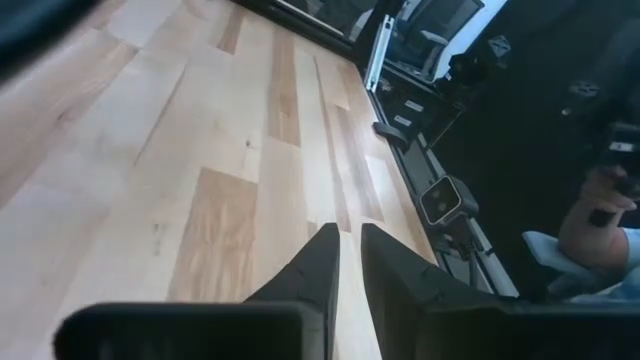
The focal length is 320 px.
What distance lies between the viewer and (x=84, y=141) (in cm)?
21.8

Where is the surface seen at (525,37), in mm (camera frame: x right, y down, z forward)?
(1485, -1064, 2338)

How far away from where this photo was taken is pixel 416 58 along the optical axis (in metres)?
2.72

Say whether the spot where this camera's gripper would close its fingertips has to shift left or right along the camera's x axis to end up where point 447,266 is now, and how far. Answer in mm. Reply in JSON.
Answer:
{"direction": "right", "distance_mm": 112}

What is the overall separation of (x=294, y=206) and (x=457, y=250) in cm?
16.6

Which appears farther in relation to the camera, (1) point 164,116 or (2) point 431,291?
(1) point 164,116

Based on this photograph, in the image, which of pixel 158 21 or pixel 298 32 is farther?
pixel 298 32

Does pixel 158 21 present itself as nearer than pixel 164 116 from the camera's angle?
No

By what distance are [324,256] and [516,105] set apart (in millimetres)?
2633

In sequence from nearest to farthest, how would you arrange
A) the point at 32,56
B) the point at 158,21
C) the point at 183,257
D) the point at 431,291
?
the point at 431,291, the point at 183,257, the point at 32,56, the point at 158,21

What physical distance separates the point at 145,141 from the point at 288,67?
292mm

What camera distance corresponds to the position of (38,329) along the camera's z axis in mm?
139

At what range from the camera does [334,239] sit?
0.09 metres

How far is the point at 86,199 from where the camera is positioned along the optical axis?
190 mm

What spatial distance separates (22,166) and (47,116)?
0.05 meters

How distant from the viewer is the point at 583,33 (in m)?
1.95

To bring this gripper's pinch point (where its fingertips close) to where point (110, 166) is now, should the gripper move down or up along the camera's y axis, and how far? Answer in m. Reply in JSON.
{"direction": "up", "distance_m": 0.030}

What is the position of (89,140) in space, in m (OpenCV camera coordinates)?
(-0.160, -0.029, 0.221)

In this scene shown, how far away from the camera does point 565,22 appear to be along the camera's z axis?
2079 millimetres

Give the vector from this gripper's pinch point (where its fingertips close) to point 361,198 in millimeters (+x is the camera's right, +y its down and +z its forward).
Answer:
(30, -3, 224)

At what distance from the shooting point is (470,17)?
2.67m

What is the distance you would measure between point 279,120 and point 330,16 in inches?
16.71

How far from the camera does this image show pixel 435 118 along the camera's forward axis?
30.43 inches

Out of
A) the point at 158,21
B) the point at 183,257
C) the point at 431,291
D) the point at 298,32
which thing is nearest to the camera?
the point at 431,291

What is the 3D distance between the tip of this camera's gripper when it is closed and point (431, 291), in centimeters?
4.9

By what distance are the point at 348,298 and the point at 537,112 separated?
2.38m

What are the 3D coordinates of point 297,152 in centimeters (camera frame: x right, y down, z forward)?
(-2.5, -3.2, 33.6)
